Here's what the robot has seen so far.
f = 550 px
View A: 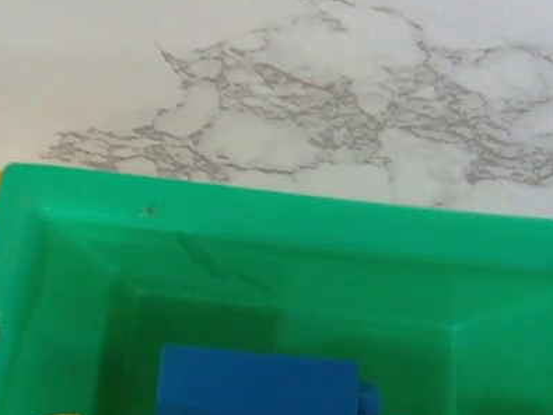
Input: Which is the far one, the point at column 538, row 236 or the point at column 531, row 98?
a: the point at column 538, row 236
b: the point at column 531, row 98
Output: b
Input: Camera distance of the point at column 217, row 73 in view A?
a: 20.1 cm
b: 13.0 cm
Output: a
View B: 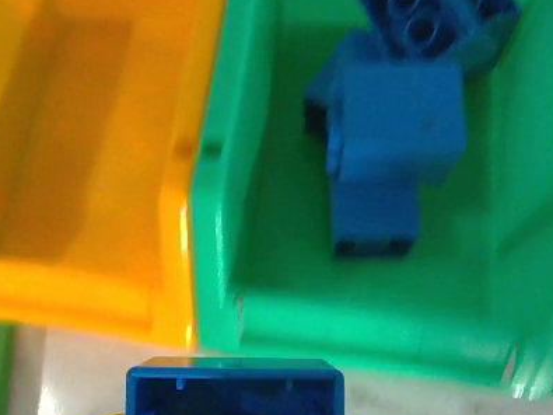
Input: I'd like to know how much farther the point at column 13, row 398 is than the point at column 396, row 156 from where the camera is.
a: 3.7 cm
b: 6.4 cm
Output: a
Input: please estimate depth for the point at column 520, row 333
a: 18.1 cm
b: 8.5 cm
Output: a
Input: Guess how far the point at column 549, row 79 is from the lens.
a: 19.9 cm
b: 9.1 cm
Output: a
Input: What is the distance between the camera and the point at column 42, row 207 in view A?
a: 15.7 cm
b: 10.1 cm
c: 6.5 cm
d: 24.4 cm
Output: b
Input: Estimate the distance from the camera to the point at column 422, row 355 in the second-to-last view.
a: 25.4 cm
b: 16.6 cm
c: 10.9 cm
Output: b
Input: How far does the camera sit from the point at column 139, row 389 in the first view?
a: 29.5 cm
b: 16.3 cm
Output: b
